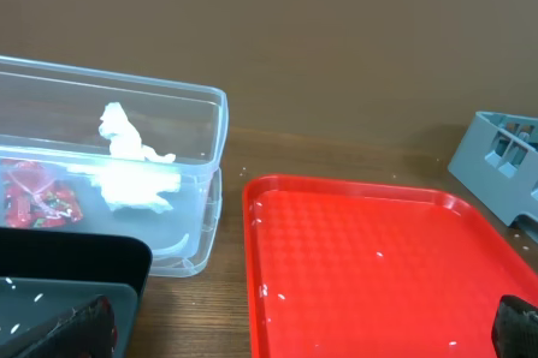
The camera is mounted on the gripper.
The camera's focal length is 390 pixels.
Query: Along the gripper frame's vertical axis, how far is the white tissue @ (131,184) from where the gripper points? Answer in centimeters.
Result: 5 cm down
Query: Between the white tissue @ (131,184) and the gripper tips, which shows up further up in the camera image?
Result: the white tissue @ (131,184)
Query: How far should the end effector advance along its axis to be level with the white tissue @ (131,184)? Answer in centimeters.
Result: 18 cm
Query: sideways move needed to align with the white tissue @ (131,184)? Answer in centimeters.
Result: 12 cm to the left
